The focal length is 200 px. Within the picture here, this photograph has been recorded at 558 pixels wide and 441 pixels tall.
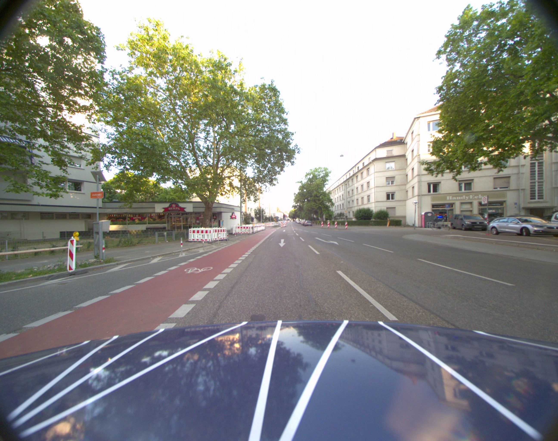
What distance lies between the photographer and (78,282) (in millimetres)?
6065

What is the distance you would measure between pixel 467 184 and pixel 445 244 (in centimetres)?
2313

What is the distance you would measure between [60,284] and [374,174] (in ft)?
147

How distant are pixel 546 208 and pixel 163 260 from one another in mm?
41348

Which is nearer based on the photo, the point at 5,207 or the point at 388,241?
the point at 388,241

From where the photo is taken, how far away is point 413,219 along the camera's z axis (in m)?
32.9

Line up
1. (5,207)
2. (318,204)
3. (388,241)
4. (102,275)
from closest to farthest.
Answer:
1. (102,275)
2. (388,241)
3. (5,207)
4. (318,204)

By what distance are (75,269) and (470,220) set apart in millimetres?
32524

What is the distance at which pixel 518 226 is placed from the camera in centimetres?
1397

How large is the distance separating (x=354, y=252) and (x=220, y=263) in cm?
635

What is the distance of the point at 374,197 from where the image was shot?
1583 inches

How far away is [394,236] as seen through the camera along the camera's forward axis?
1755 cm

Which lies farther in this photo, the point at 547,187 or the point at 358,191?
the point at 358,191

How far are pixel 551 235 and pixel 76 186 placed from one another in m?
45.5

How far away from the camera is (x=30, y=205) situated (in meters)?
18.7

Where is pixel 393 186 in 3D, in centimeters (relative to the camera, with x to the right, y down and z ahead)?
(2216, -704, 3836)

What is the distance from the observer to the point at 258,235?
23.3 metres

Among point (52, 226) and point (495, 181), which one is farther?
point (495, 181)

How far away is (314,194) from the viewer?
5377 centimetres

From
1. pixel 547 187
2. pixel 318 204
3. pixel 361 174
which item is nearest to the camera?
pixel 547 187

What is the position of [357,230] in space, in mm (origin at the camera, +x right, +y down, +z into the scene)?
(10230, 1074, 25802)

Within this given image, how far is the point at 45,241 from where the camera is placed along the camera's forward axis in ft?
55.9

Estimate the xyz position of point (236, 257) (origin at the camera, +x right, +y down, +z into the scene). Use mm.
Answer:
(-2117, 1669, 9494)
